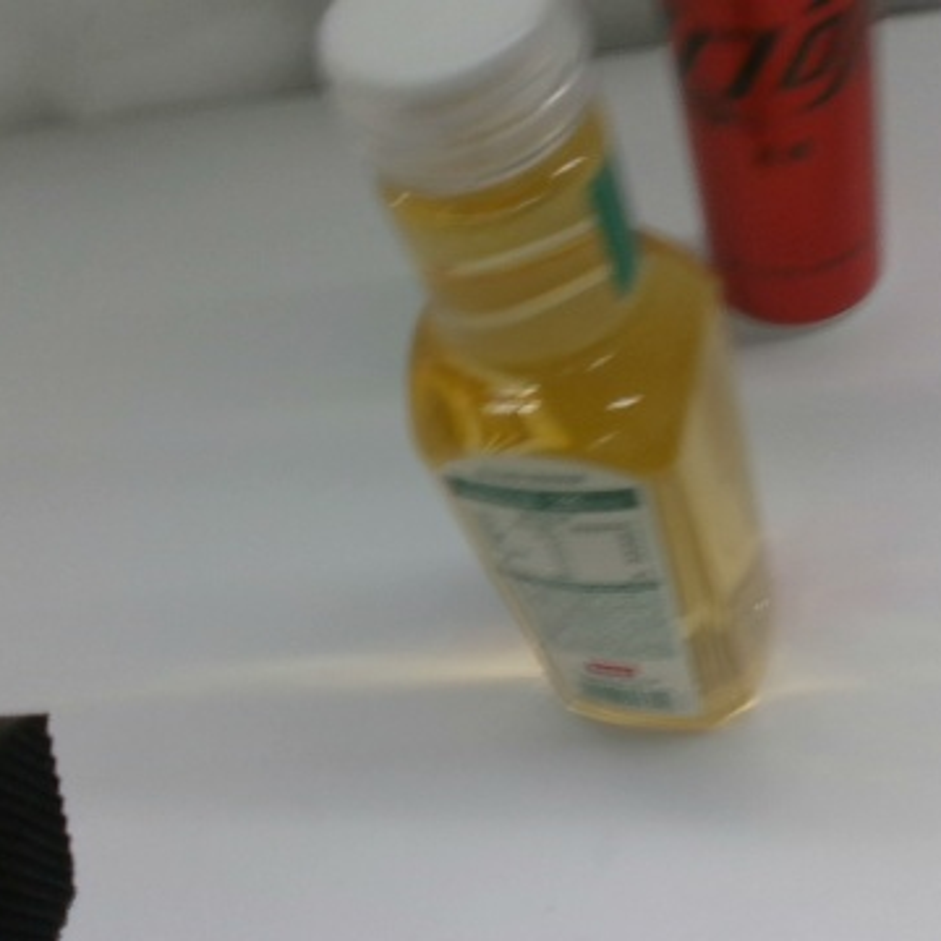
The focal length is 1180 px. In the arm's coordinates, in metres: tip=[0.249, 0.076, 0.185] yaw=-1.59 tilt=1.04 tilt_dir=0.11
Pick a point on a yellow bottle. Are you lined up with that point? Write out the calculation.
Yellow bottle: pixel (576, 416)
Where the gripper would land if lowered vertically: below the image
Offset right in the image ≈ -0.006 m
Offset up in the image ≈ 0.094 m
Image right, in the arm's axes = (cos(yaw), sin(yaw)) = (cos(-1.59), sin(-1.59)) = (-0.019, -1.000)
Image up, in the arm's axes = (-sin(yaw), cos(yaw)) = (1.000, -0.019)
Move = offset right × image right + offset up × image up = -0.006 × (-0.019, -1.000) + 0.094 × (1.000, -0.019) = (0.094, 0.004) m
Goal = tip + move = (0.249, 0.076) + (0.094, 0.004) = (0.343, 0.080) m
Distance to move = √(0.094² + 0.004²) = 0.094 m
Lined up (within 0.02 m)? 0.094 ≥ 0.02, so no
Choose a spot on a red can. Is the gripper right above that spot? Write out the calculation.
Red can: pixel (772, 53)
Where the gripper would land if lowered vertically: below the image
Offset right in the image ≈ 0.045 m
Offset up in the image ≈ 0.225 m
Image right, in the arm's axes = (cos(yaw), sin(yaw)) = (cos(-1.59), sin(-1.59)) = (-0.019, -1.000)
Image up, in the arm's axes = (-sin(yaw), cos(yaw)) = (1.000, -0.019)
Move = offset right × image right + offset up × image up = 0.045 × (-0.019, -1.000) + 0.225 × (1.000, -0.019) = (0.224, -0.049) m
Goal = tip + move = (0.249, 0.076) + (0.224, -0.049) = (0.473, 0.027) m
Distance to move = √(0.224² + (-0.049)²) = 0.229 m
Lined up (within 0.02 m)? 0.229 ≥ 0.02, so no
